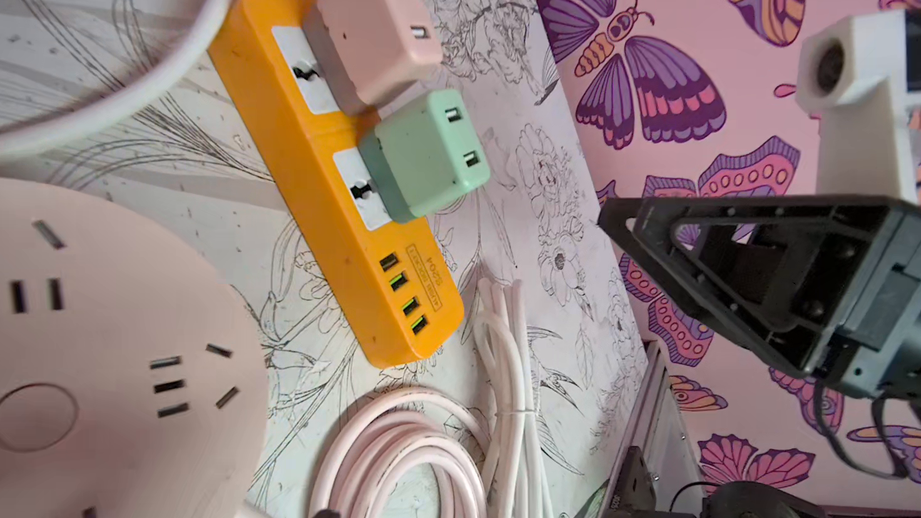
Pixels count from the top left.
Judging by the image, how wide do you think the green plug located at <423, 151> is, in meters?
0.050 meters
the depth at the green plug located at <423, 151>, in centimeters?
17.4 centimeters
